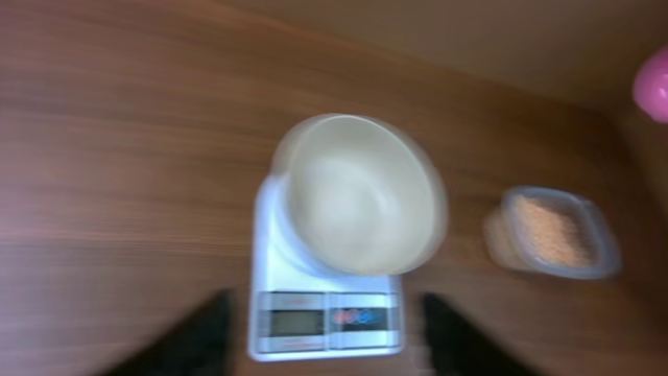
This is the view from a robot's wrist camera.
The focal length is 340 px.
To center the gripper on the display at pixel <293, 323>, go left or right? Left.
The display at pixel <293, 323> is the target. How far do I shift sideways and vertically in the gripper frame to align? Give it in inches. Left by 1.6 inches / down by 7.4 inches.
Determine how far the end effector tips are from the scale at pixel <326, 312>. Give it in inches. Around 10.4 inches.
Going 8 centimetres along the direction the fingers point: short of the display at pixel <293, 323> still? Yes.
